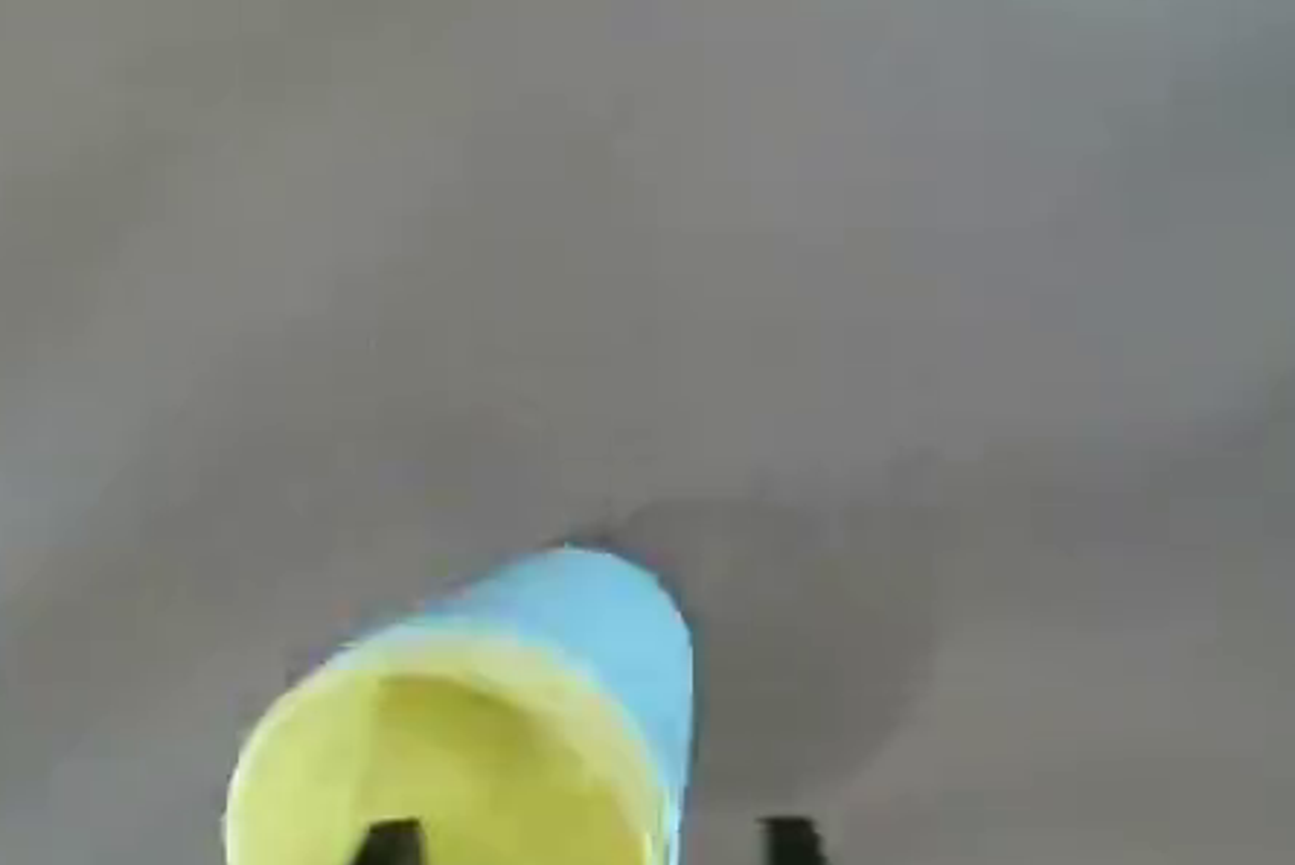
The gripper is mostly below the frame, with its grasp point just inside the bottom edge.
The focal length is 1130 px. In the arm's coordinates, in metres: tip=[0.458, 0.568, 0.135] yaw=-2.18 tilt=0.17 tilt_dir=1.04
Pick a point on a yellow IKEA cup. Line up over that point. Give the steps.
Yellow IKEA cup: pixel (513, 720)
Spot straight below the gripper: (603, 852)
Offset right in the picture ≈ -0.013 m
Offset up in the picture ≈ 0.017 m
Picture right, in the arm's axes = (cos(yaw), sin(yaw)) = (cos(-2.18), sin(-2.18)) = (-0.572, -0.820)
Picture up, in the arm's axes = (-sin(yaw), cos(yaw)) = (0.820, -0.572)
Move = offset right * picture right + offset up * picture up = -0.013 * (-0.572, -0.820) + 0.017 * (0.820, -0.572) = (0.021, 0.001) m
Target = tip + move = (0.458, 0.568) + (0.021, 0.001) = (0.479, 0.569) m
Distance to move = sqrt(0.021^2 + 0.001^2) = 0.021 m
Lined up already (within 0.02 m)? 0.021 >= 0.02, so no
